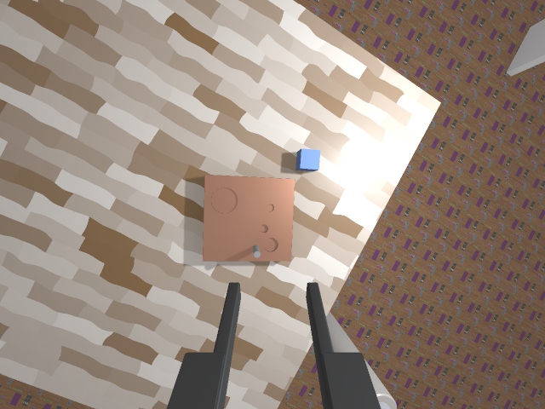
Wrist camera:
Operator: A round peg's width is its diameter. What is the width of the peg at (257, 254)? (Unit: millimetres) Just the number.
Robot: 12
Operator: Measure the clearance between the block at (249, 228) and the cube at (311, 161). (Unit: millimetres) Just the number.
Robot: 23
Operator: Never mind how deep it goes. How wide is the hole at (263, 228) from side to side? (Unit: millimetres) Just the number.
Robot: 17
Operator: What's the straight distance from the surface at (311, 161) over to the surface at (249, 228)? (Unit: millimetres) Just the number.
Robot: 183
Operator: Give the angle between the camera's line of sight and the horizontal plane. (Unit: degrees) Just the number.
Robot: 82
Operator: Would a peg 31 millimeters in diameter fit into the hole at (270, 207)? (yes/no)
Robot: no
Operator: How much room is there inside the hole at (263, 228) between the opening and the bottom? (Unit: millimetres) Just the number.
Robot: 6
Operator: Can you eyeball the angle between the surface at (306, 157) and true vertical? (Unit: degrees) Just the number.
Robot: 90
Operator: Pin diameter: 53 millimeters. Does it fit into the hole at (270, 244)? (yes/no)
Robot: no
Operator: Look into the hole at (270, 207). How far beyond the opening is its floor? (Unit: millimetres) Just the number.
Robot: 3
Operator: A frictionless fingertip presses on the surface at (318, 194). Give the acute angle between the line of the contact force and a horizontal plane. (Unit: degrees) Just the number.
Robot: 90
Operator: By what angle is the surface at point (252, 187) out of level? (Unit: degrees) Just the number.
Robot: 0
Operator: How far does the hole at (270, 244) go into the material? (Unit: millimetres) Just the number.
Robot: 6
